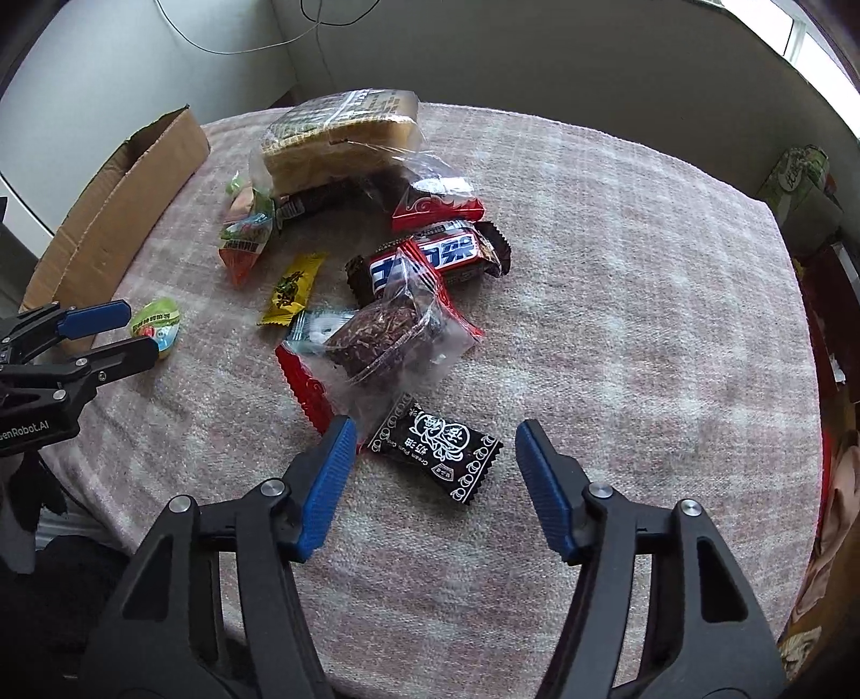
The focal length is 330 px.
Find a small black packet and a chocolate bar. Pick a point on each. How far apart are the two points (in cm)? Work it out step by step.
Small black packet: pixel (452, 452), depth ≈ 12.1 cm
Chocolate bar: pixel (464, 251), depth ≈ 14.9 cm
Difference in the image plane ≈ 8.4 cm
Depth difference = 14.9 - 12.1 = 2.8 cm
Straight-line distance = sqrt(difference in the image plane^2 + depth difference^2) = sqrt(8.4^2 + 2.8^2) = 8.9 cm
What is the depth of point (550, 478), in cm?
8.1
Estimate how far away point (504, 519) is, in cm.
11.6
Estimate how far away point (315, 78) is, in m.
0.541
